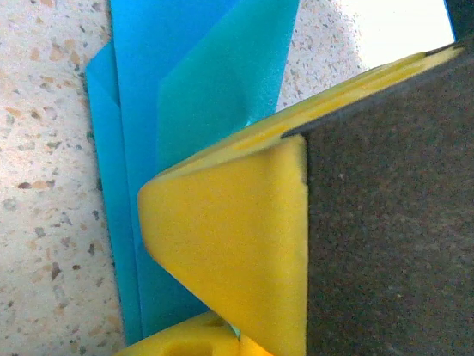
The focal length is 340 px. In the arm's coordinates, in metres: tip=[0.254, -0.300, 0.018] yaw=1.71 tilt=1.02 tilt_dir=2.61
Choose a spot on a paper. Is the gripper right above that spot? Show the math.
Paper: at (183, 82)
Spot straight below the gripper: (238, 324)
Error right in the picture ≈ -0.019 m
Error up in the picture ≈ 0.070 m
Picture right, in the arm's axes = (cos(yaw), sin(yaw)) = (cos(1.71), sin(1.71)) = (-0.139, 0.990)
Picture up, in the arm's axes = (-sin(yaw), cos(yaw)) = (-0.990, -0.139)
Move = error right × picture right + error up × picture up = -0.019 × (-0.139, 0.990) + 0.070 × (-0.990, -0.139) = (-0.067, -0.029) m
Target = tip + move = (0.254, -0.300) + (-0.067, -0.029) = (0.187, -0.329) m
Length of the move = √((-0.067)² + (-0.029)²) = 0.073 m
Lined up (within 0.02 m)? 0.073 ≥ 0.02, so no
